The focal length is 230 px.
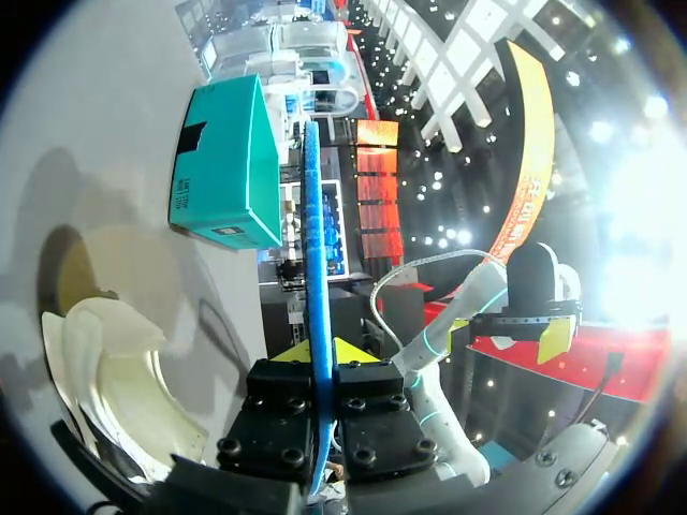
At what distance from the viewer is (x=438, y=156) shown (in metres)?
4.905

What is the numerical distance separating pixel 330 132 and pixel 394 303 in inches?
213.09

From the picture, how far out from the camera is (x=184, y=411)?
23.0 cm

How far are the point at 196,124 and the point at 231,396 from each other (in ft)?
1.902

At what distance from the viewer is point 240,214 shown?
0.309 metres

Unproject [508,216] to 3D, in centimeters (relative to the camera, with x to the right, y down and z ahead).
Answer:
(303.0, -71.6, 311.6)

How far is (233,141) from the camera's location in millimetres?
302

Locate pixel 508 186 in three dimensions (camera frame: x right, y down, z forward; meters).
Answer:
(3.178, -1.307, 3.160)

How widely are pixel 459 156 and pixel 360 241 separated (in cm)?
345.1

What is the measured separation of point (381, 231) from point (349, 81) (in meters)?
4.141

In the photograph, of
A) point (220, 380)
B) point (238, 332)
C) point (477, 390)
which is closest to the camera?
point (220, 380)

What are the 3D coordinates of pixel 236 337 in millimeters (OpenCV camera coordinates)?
(-274, 222, 555)

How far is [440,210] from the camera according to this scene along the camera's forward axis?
5.098 m

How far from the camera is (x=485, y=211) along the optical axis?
380.0 centimetres

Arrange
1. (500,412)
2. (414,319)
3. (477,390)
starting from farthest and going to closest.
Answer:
(477,390), (500,412), (414,319)

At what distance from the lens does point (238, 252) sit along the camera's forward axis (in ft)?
2.178

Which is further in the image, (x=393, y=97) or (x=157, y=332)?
(x=393, y=97)

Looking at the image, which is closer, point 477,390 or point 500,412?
point 500,412

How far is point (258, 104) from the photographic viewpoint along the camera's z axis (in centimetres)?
40.9

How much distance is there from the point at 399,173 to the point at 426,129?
5.452 ft

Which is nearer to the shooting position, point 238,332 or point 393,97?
point 238,332

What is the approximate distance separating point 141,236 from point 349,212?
19.912 ft

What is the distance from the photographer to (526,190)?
2558mm
